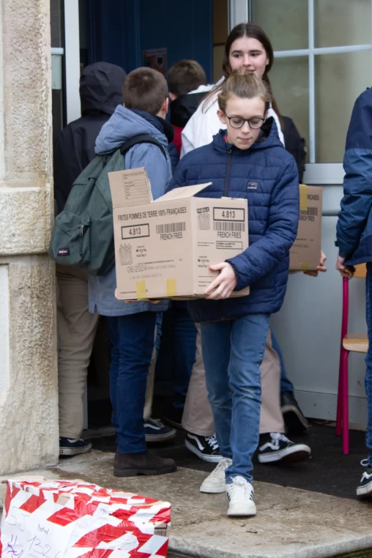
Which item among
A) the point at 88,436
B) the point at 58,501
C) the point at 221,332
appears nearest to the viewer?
the point at 58,501

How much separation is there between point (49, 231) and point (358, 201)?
5.24ft

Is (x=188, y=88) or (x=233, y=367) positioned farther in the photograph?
(x=188, y=88)

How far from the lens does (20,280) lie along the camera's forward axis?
8413mm

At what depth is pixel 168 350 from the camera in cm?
1224

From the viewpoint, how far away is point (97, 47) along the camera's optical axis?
42.2ft

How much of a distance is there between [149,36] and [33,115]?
4.59 m

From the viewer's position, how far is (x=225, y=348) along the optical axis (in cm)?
761

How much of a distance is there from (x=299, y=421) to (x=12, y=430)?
1.90 m

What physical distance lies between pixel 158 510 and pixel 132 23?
7.14 meters

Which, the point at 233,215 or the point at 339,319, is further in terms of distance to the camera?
the point at 339,319

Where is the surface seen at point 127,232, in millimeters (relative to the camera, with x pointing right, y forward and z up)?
(-217, 7291, 173)

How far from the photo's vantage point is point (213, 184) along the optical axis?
7.38 meters

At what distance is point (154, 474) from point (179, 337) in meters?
2.31

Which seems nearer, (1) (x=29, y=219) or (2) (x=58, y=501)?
(2) (x=58, y=501)

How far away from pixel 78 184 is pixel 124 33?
477 cm

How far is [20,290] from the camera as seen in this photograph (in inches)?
331

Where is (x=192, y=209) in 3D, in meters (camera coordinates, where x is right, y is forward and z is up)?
(0.02, 6.78, 0.24)

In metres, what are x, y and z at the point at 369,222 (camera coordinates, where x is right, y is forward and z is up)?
(0.71, 7.55, 0.22)

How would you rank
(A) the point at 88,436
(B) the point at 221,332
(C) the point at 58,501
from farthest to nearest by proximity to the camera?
(A) the point at 88,436
(B) the point at 221,332
(C) the point at 58,501

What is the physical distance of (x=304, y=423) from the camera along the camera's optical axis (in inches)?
387

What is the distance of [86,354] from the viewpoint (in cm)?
924

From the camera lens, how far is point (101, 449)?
31.2 ft
